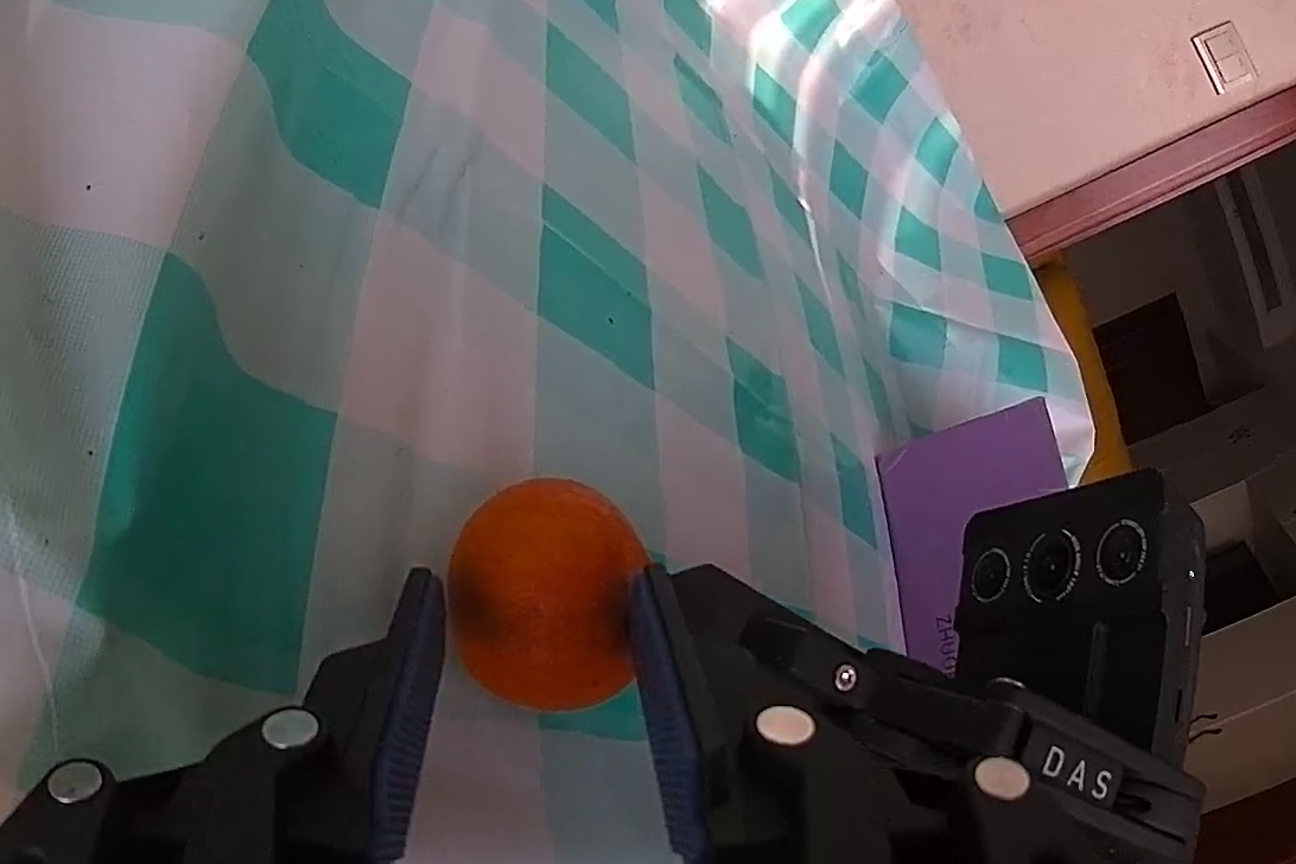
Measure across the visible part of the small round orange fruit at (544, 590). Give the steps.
True span ≈ 4.5 cm
Opposite edges: (528, 709), (561, 478)
Apparent span = √((561 − 528)² + (709 − 478)²) = 233 px
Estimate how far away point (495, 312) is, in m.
0.193
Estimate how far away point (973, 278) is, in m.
0.640
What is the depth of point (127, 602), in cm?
8.3
